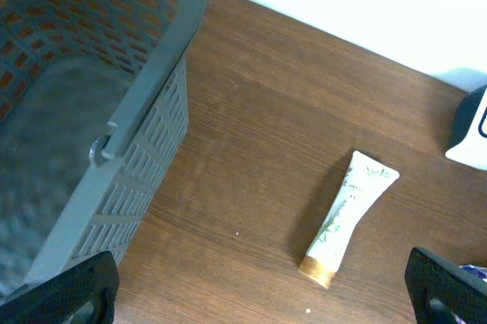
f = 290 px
Prompt: which direction should the robot hand go, and how much, to face the grey basket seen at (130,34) straight on
(Unit: millimeters)
Response: Left by 172 millimeters, up by 56 millimeters

Prompt: Does the end effector have to travel left to line up with the tube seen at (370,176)? Answer yes or no.
Response: No

